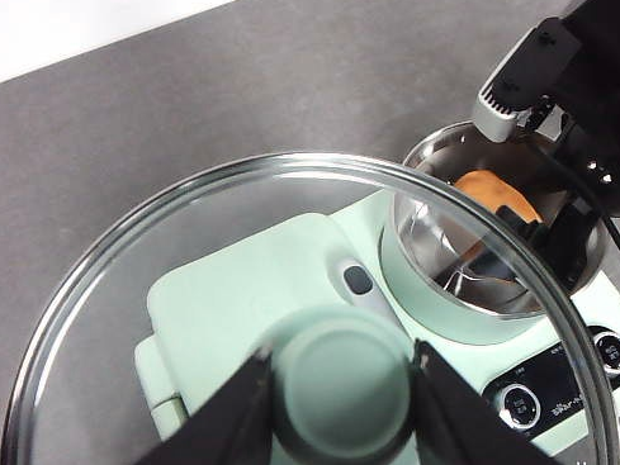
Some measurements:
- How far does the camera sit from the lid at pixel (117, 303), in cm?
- about 52.9 cm
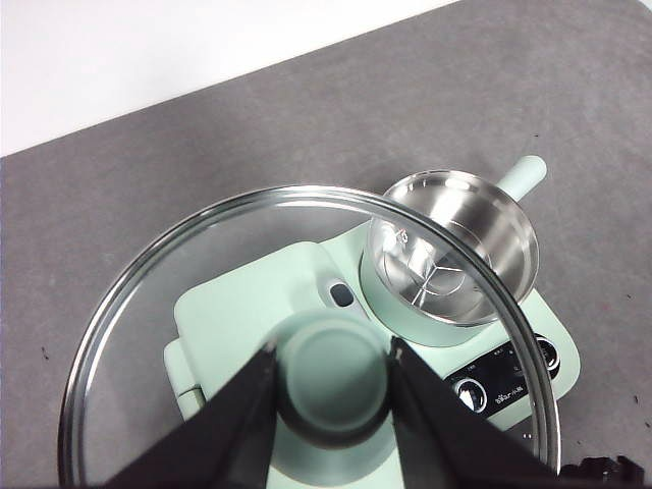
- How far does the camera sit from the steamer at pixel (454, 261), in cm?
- about 17.7 cm
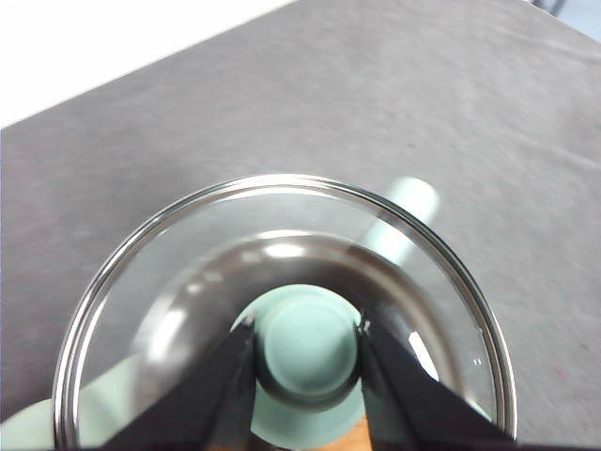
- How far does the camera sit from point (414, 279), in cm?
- about 18.5 cm
